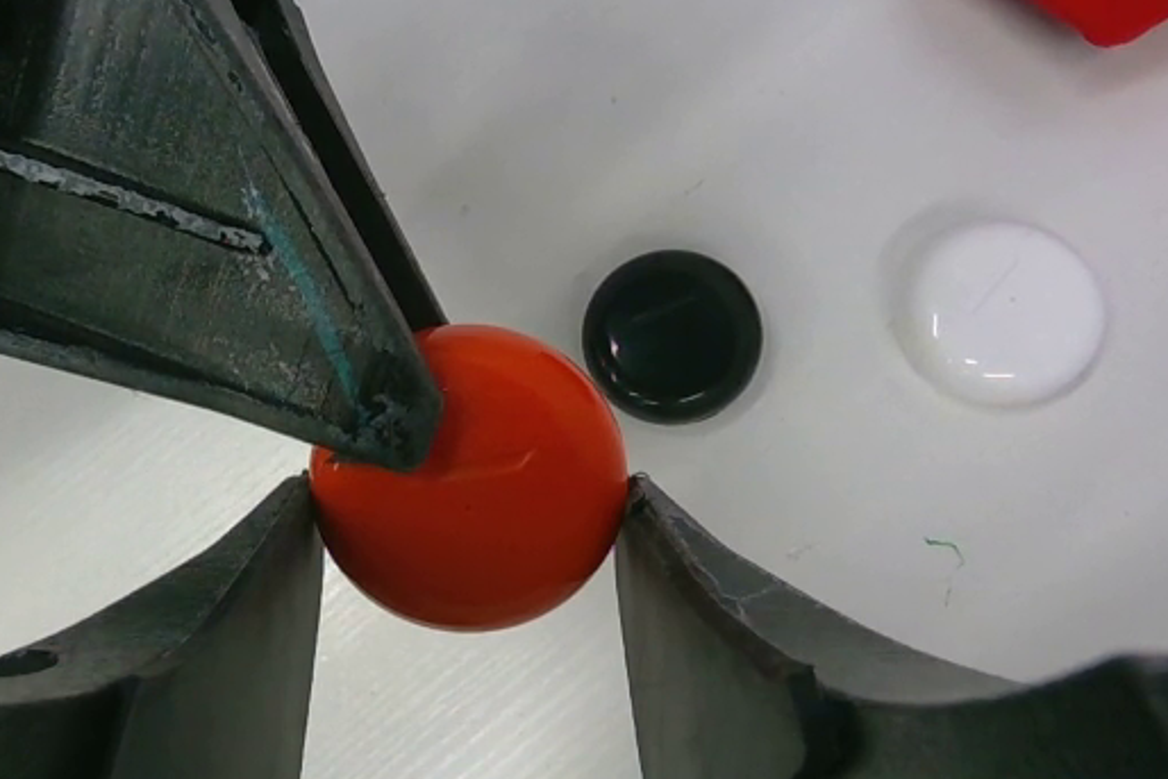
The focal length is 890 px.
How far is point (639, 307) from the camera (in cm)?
24.2
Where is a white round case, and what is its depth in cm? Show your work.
Pixel: (1000, 312)
Opposite edges: (930, 246), (1071, 387)
Span in the image = sqrt((1071 - 930)^2 + (387 - 246)^2) = 199 px
Real span ≈ 5.0 cm
Distance from the camera = focal length * real span / span in the image = 890 * 5.0 / 199 = 22.4 cm
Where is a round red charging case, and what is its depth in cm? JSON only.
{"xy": [473, 482], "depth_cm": 12.7}
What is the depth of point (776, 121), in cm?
26.6
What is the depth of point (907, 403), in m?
0.243
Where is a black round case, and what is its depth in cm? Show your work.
Pixel: (671, 334)
Opposite edges: (610, 275), (733, 399)
Span in the image = sqrt((733 - 610)^2 + (399 - 275)^2) = 175 px
Real span ≈ 4.8 cm
Distance from the camera = focal length * real span / span in the image = 890 * 4.8 / 175 = 24.4 cm
